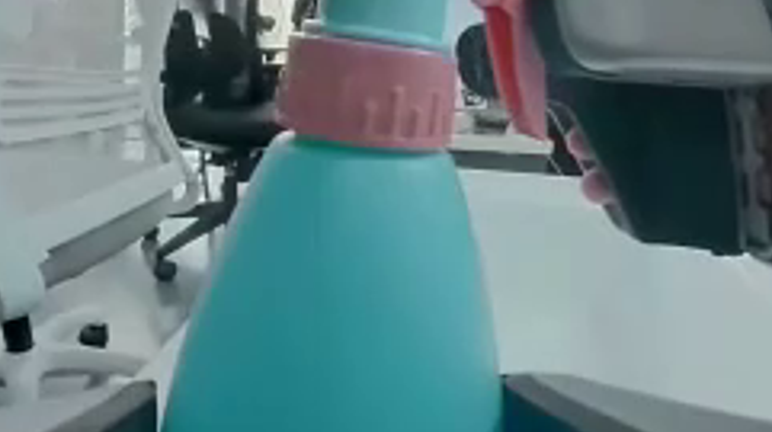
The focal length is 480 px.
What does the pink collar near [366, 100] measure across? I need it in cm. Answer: 1.4 centimetres
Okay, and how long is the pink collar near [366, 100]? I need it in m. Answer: 0.026 metres
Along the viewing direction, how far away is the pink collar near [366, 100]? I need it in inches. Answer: 2.6 inches
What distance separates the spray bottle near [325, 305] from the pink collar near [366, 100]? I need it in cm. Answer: 2.9 centimetres
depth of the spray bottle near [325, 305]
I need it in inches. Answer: 2.5 inches
